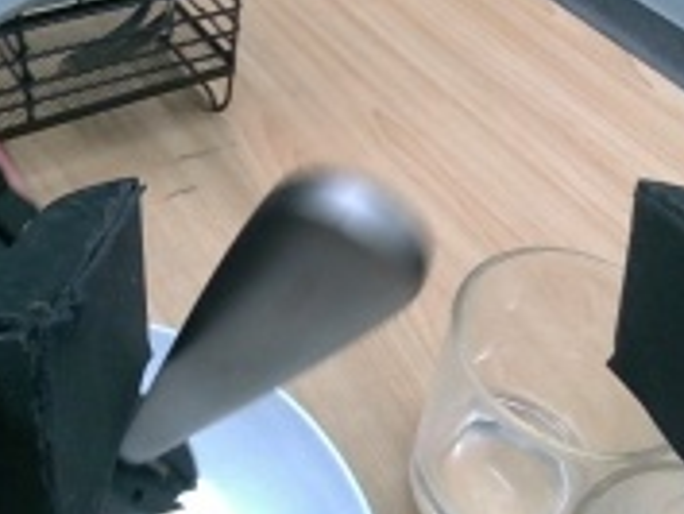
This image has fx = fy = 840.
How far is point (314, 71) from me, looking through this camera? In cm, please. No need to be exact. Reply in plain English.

The distance from the camera to point (314, 71) is 46 centimetres.

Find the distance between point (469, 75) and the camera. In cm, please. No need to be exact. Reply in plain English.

Relative to the camera, point (469, 75) sits at a depth of 48 centimetres.

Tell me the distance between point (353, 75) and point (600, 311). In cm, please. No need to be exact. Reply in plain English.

The straight-line distance between point (353, 75) and point (600, 311) is 23 centimetres.

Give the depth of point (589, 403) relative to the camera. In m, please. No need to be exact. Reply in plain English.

The z-distance from the camera to point (589, 403) is 0.30 metres.

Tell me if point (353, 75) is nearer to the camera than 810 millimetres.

Yes

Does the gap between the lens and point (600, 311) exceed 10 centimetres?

Yes

